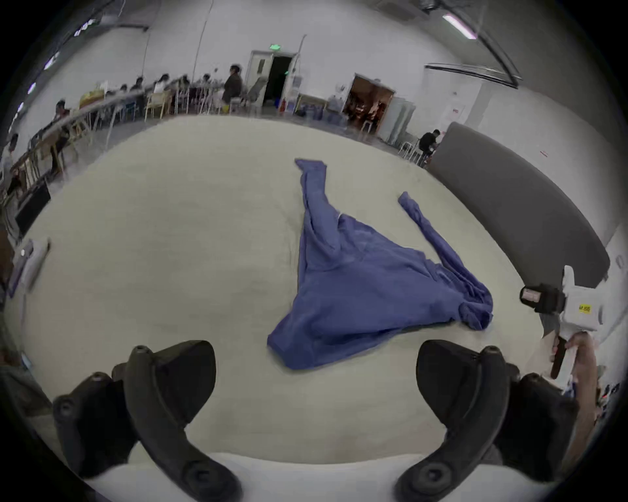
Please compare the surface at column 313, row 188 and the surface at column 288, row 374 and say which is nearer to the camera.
The surface at column 288, row 374, I think.
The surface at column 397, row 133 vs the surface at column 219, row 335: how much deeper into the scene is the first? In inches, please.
The surface at column 397, row 133 sits 196.1 in further back.
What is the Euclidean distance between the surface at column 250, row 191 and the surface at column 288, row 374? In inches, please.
13.4 in
